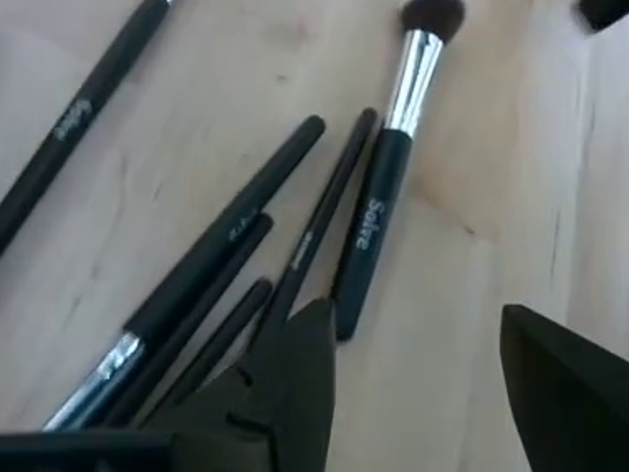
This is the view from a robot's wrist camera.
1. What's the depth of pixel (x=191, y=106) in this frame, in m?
It's about 0.149 m away.
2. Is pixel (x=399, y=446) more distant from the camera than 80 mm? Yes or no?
yes
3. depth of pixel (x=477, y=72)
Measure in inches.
Roughly 8.3 in.
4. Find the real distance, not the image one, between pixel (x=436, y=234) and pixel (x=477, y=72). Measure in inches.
The distance is about 3.0 in.
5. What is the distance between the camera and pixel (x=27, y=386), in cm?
Roughly 11.8 cm from the viewpoint.
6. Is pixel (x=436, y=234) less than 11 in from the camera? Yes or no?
yes
